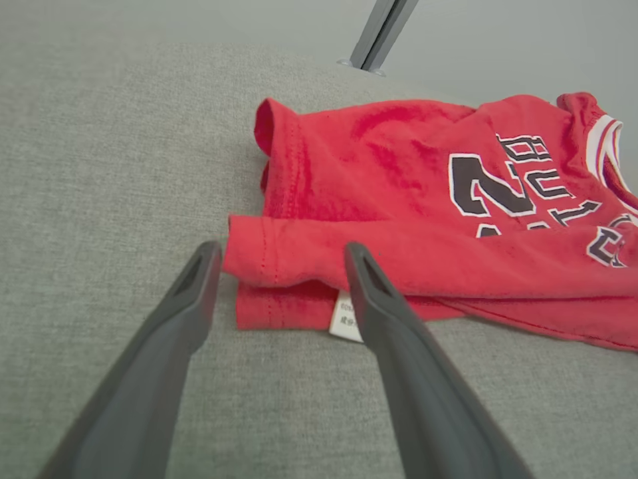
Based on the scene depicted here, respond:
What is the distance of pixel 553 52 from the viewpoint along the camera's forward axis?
617mm

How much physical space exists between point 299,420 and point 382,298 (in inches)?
2.73

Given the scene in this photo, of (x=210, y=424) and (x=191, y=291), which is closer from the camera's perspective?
(x=191, y=291)

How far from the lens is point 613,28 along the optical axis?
23.07 inches

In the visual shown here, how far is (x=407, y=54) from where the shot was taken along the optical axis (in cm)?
60.1

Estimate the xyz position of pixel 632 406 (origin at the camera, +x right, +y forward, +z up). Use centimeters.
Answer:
(17.6, 19.0, -9.4)

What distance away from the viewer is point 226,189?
0.536ft

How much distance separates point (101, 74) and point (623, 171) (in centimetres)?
53.7

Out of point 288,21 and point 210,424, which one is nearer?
point 210,424

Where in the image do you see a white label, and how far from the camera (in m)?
(344, 319), 0.137 m

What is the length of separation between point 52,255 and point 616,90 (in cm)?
98.4

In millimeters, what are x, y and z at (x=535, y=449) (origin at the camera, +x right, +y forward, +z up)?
(98, 153, -95)

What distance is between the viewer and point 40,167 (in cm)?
13.4

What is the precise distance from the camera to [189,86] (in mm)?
202

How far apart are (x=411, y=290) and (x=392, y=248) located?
0.020 meters

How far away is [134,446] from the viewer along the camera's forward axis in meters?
0.053

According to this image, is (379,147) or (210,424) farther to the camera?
(379,147)

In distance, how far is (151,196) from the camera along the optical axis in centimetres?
14.6
